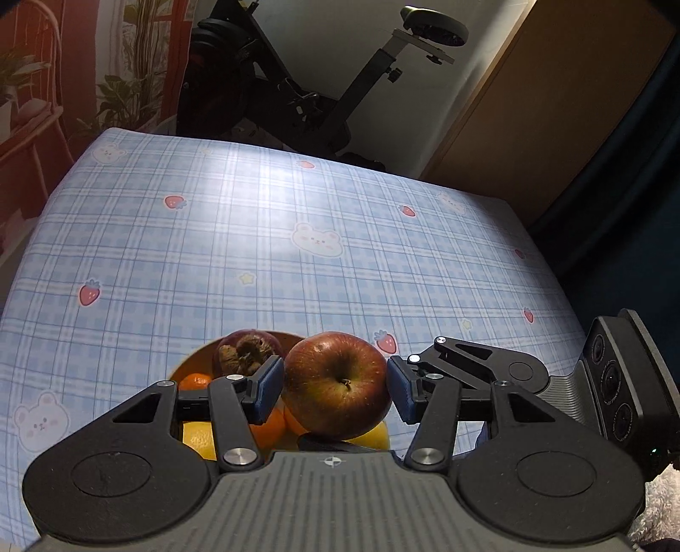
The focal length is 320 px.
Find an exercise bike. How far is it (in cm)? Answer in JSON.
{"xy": [223, 88], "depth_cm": 92.2}
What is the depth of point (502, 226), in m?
0.589
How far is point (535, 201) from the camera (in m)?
0.656
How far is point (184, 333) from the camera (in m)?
0.267
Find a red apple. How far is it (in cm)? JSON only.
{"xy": [336, 393], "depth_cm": 14.1}
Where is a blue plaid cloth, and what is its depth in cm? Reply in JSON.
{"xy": [164, 246], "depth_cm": 30.9}
